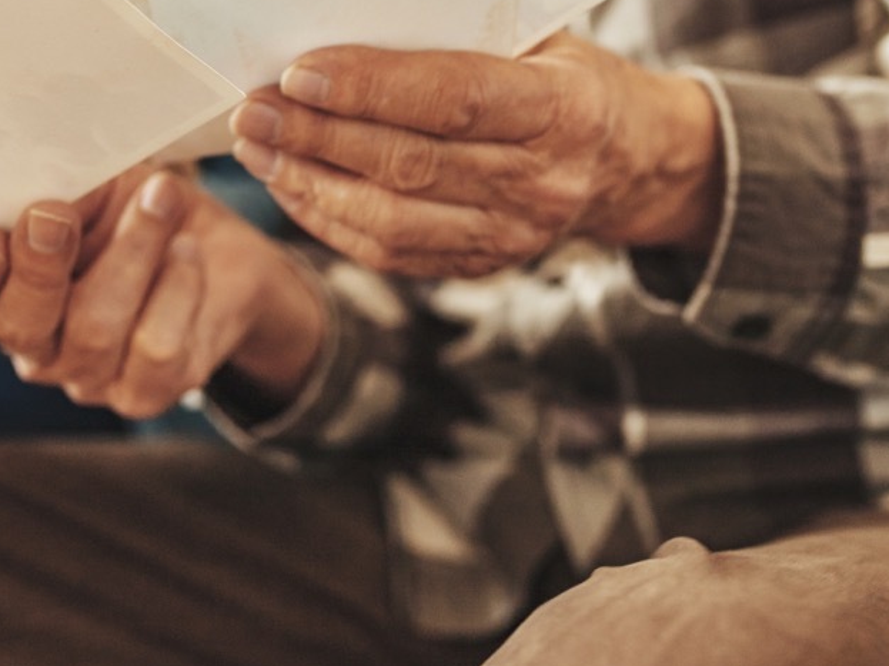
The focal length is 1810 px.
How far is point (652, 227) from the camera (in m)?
0.65
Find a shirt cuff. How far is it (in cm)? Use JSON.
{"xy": [775, 221], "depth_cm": 63.8}
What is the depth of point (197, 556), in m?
0.74
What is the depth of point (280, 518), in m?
0.76
